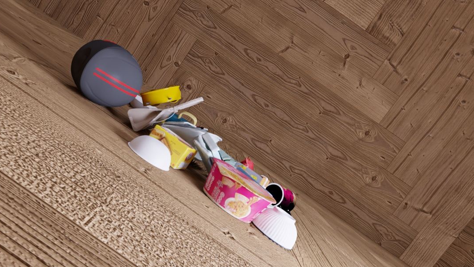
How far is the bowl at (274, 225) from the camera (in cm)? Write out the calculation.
Endpoints: (258, 214), (294, 243)
Real size ≈ 11.2 cm
Apparent size = sqrt((294 - 258)^2 + (243 - 214)^2) = 46 px
Focal length ≈ 400 px
Distance = focal length * real size / apparent size = 400 * 11.2 / 46 = 97.4 cm
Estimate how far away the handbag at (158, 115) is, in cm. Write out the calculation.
Endpoints: (127, 113), (203, 101)
Real size ≈ 21.9 cm
Apparent size = sqrt((203 - 127)^2 + (113 - 101)^2) = 77 px
Distance = focal length * real size / apparent size = 400 * 21.9 / 77 = 113.8 cm
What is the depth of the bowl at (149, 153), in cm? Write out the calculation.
Endpoints: (128, 142), (169, 169)
Real size ≈ 11.0 cm
Apparent size = sqrt((169 - 128)^2 + (169 - 142)^2) = 49 px
Distance = focal length * real size / apparent size = 400 * 11.0 / 49 = 89.8 cm
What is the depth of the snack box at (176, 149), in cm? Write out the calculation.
Endpoints: (150, 130), (191, 161)
Real size ≈ 12.6 cm
Apparent size = sqrt((191 - 150)^2 + (161 - 130)^2) = 51 px
Distance = focal length * real size / apparent size = 400 * 12.6 / 51 = 98.8 cm
